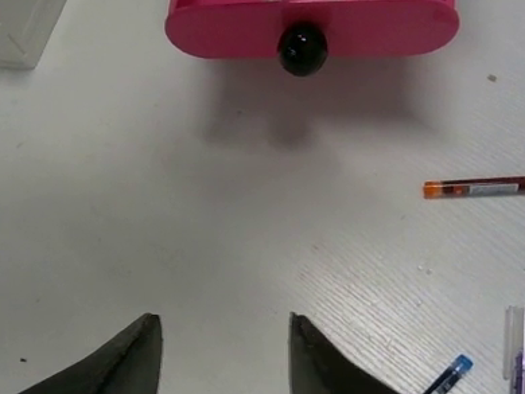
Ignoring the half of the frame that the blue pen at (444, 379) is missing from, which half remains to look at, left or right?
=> Right
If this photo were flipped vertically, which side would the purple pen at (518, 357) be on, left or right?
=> Right
